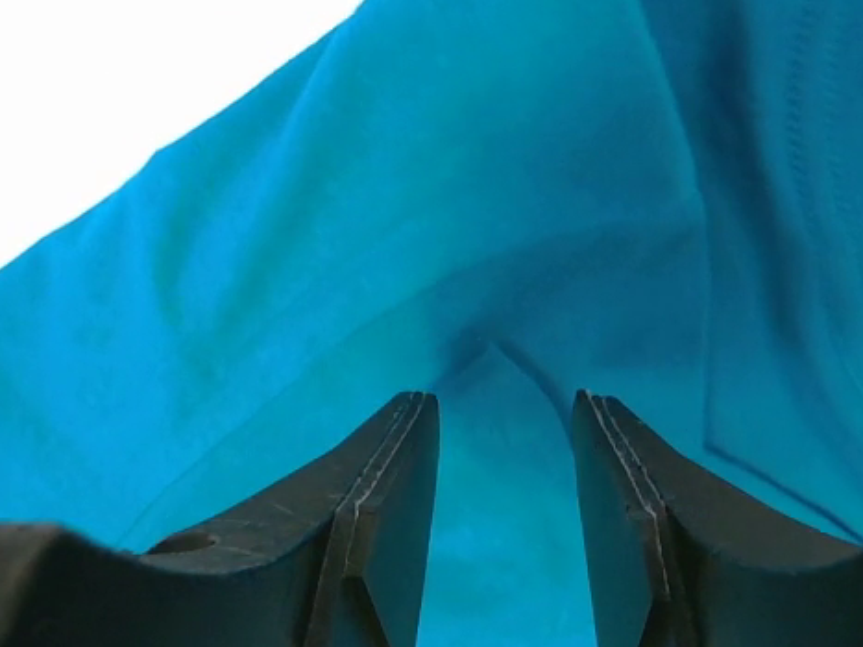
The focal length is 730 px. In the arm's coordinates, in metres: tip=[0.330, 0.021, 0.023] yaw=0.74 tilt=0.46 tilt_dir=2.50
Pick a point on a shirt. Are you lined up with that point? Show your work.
Shirt: pixel (529, 182)
Where the gripper would land: (499, 364)
Error right in the image ≈ 0.007 m
Error up in the image ≈ 0.041 m
Image right, in the arm's axes = (cos(yaw), sin(yaw)) = (cos(0.74), sin(0.74)) = (0.738, 0.674)
Image up, in the arm's axes = (-sin(yaw), cos(yaw)) = (-0.674, 0.738)
Move = error right · image right + error up · image up = 0.007 · (0.738, 0.674) + 0.041 · (-0.674, 0.738) = (-0.022, 0.035) m
New position = tip + move = (0.330, 0.021) + (-0.022, 0.035) = (0.308, 0.056) m
Length of the move = √((-0.022)² + 0.035²) = 0.041 m
Lined up (within 0.02 m)? 0.041 ≥ 0.02, so no
